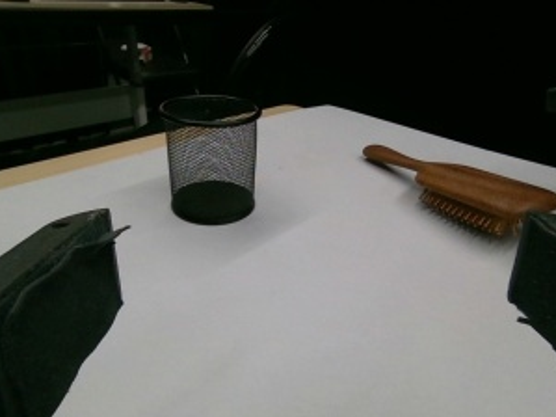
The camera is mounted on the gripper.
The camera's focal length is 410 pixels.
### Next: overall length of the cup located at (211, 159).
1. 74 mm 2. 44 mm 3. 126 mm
3.

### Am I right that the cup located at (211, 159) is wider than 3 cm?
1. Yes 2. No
1.

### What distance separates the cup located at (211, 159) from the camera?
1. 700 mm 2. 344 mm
2.

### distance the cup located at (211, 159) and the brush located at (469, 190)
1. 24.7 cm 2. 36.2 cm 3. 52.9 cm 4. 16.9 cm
1.

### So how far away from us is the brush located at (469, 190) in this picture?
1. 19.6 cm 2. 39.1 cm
2.

